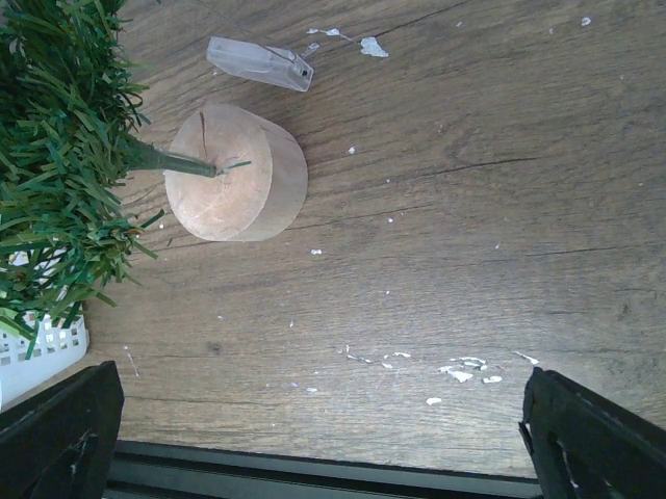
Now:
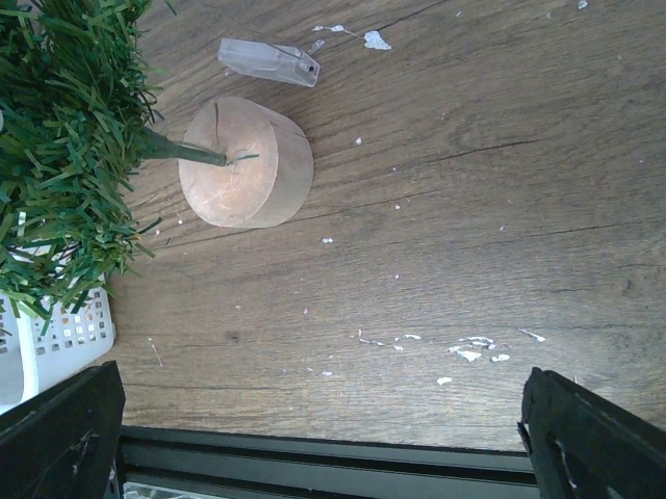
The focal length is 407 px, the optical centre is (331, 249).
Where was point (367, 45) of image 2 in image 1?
[364, 51]
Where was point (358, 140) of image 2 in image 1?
[351, 149]
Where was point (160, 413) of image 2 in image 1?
[135, 425]
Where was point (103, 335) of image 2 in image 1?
[75, 342]
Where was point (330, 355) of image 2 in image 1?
[316, 370]
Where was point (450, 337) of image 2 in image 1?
[440, 356]
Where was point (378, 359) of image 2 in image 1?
[365, 376]
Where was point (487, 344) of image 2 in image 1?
[479, 365]
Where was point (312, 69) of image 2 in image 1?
[306, 73]
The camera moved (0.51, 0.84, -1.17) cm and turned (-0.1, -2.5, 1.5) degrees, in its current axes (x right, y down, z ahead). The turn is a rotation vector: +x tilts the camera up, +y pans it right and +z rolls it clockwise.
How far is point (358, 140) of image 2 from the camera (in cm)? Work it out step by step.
Match in image 1: (351, 149)
Lens distortion: small
Without the rotation = (351, 149) rotated by (0.1, 2.5, -1.5) degrees = (366, 147)
Shift in x = 366 - 358 = 8 px, too small to triangulate
Depth ~ 30.2 cm
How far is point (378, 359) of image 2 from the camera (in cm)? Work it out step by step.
Match in image 1: (365, 376)
Lens distortion: small
Without the rotation = (365, 376) rotated by (0.1, 2.5, -1.5) degrees = (386, 375)
Shift in y = 375 - 359 = 16 px
Pixels from centre = 375 - 249 = 126 px
Depth = (focal length * move down - pixels from centre * move ahead) / shift = (407 * 0.84 - 126 * (-1.17)) / 16 = (341.88 - (-147.42)) / 16 = 489.3 / 16 = 30.6 cm
